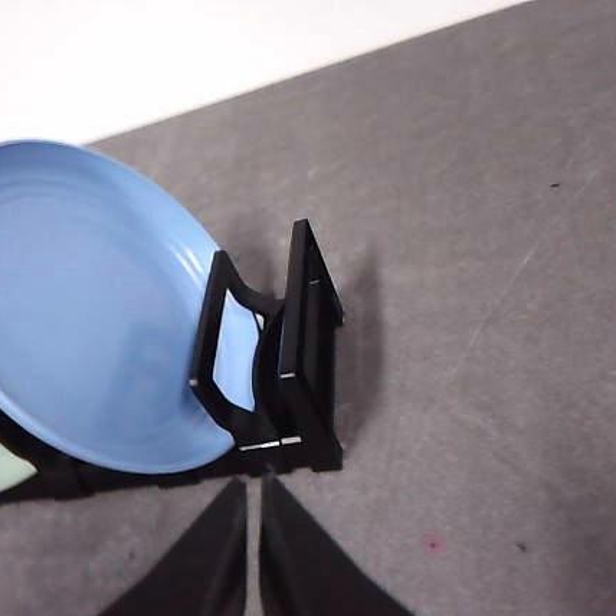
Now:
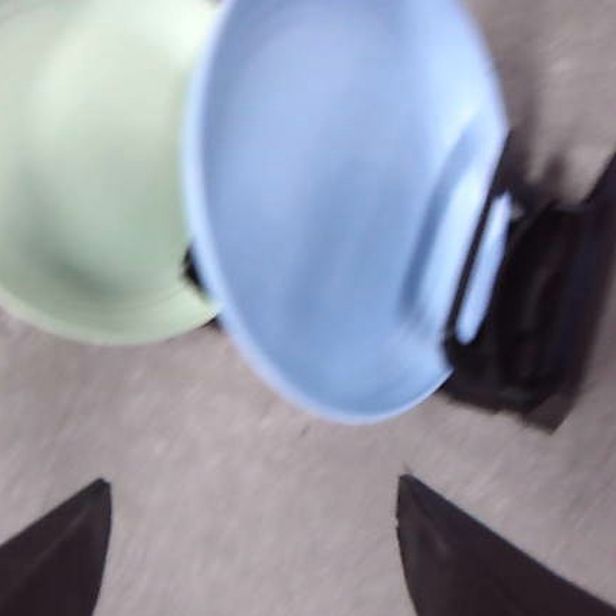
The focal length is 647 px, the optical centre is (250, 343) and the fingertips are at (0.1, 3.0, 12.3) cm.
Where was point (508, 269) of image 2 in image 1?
[261, 356]
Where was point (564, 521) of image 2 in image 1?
[371, 534]
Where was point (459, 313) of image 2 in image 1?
[211, 371]
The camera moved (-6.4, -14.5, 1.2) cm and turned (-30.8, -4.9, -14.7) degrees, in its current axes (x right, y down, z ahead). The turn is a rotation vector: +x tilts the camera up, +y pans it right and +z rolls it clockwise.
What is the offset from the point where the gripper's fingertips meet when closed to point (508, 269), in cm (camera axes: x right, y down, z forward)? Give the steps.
Same point in image 1: (261, 356)
Lens distortion: small
Without the rotation = (261, 356) rotated by (30.8, 4.9, 14.7) degrees = (369, -11)
Disparity in y = -11 − 269 = -280 px
Pixels from centre = -11 − 343 = -354 px
Depth = (focal length × move down − pixels from centre × move ahead) / disparity = (647 × (-14.5) − (-354) × 1.2) / (-280) = (-9381.5 − (-424.8)) / (-280) = -8956.7 / (-280) = 32.0 cm
Right of the camera = (x − centre x) × depth / focal length = (508 − 250) × 32.0 / 647 = 12.8 cm
Down from the camera = (y − centre y) × depth / focal length = (269 − 343) × 32.0 / 647 = -3.7 cm
Offset = (right, down, depth) − fingertips = (12.8, -3.7, 32.0) − (0.1, 3.0, 12.3) = (12.7, -6.7, 19.7) cm
Is that point where the fingertips would close? no
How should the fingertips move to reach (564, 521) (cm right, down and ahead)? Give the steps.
Same point in image 1: (371, 534)
Lens distortion: small
Without the rotation = (371, 534) rotated by (30.8, 4.9, 14.7) degrees = (419, 214)
Disparity in y = 214 − 521 = -307 px
Pixels from centre = 214 − 343 = -129 px
Depth = (focal length × move down − pixels from centre × move ahead) / disparity = (647 × (-14.5) − (-129) × 1.2) / (-307) = (-9381.5 − (-154.8)) / (-307) = -9226.7 / (-307) = 30.1 cm
Right of the camera = (x − centre x) × depth / focal length = (564 − 250) × 30.1 / 647 = 14.6 cm
Down from the camera = (y − centre y) × depth / focal length = (521 − 343) × 30.1 / 647 = 8.3 cm
Offset = (right, down, depth) − fingertips = (14.6, 8.3, 30.1) − (0.1, 3.0, 12.3) = (14.5, 5.3, 17.8) cm
Is that point where the fingertips would close? no
